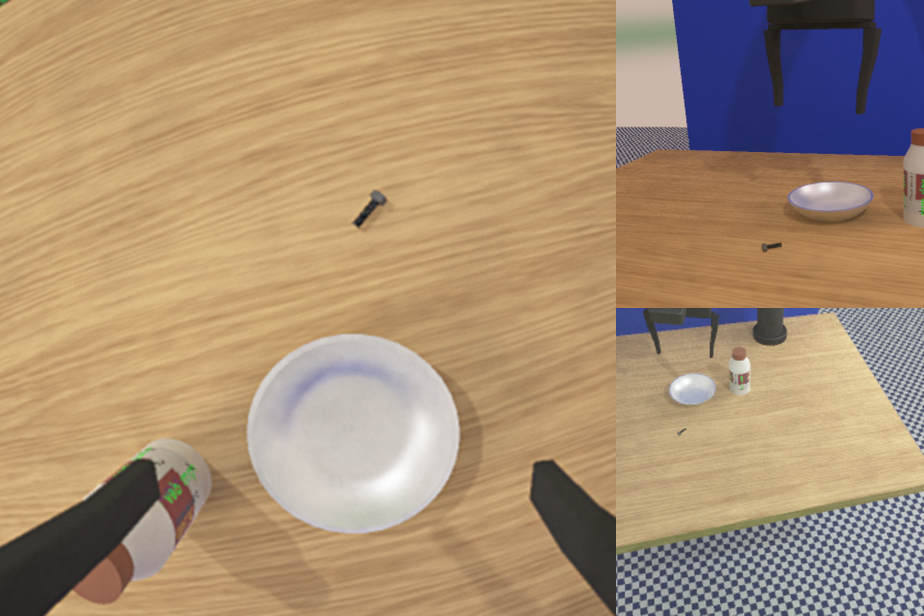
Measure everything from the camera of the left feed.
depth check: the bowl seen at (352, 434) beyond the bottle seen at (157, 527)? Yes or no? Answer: yes
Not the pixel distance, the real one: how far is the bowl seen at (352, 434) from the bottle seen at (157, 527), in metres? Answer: It's about 0.108 metres.
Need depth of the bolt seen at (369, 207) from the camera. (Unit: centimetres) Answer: Roughly 23.0 centimetres.
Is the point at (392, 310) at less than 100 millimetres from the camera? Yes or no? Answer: no
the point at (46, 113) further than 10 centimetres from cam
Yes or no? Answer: yes
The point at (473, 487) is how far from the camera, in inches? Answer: Depth: 9.4 inches.
